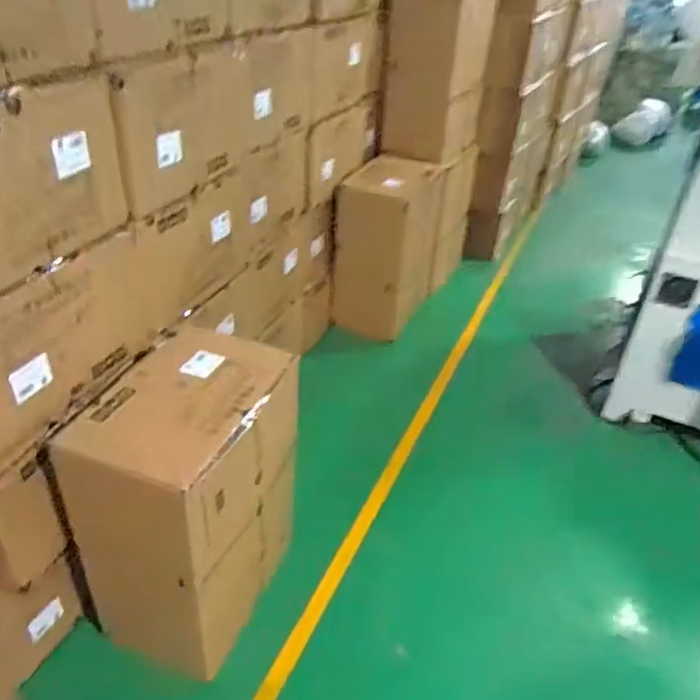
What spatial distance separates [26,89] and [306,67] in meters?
1.188

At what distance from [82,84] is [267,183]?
87.2 cm

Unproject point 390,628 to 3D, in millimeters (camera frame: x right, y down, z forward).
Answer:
(107, 741, 1569)

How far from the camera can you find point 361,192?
2.591 meters

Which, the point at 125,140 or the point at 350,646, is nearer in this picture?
the point at 125,140

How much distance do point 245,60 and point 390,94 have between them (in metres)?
1.115

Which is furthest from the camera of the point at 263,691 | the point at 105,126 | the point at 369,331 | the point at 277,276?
the point at 369,331

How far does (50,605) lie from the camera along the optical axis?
57.30 inches

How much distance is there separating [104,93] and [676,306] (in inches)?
79.39

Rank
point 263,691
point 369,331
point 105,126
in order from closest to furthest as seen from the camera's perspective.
point 105,126, point 263,691, point 369,331

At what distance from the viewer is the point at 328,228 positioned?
261.0 centimetres

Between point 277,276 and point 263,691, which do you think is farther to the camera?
point 277,276

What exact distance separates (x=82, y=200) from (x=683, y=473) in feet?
7.255

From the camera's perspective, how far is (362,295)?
284.4cm

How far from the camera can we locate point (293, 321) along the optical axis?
7.821 feet

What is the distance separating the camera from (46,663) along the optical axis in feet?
4.805

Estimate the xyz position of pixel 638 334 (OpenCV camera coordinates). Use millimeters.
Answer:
(1148, -62, 2367)

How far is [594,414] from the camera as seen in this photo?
2.462 metres

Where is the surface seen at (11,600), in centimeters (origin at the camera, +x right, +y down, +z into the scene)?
(-75.7, 56.1, 133.8)

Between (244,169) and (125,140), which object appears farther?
(244,169)

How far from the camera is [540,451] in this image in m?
2.312

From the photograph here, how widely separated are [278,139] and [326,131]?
1.322 feet

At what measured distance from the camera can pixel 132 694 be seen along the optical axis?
4.963ft
